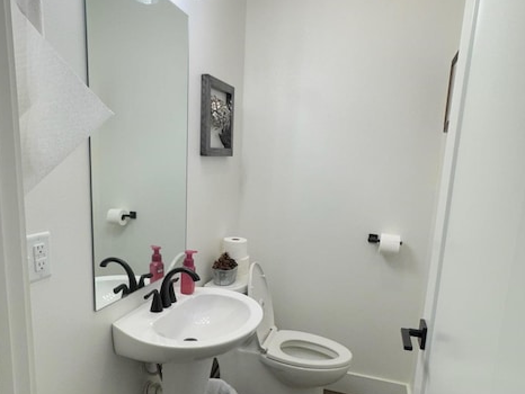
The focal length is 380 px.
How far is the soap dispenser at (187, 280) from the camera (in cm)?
171.7
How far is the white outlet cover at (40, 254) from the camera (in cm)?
101.7
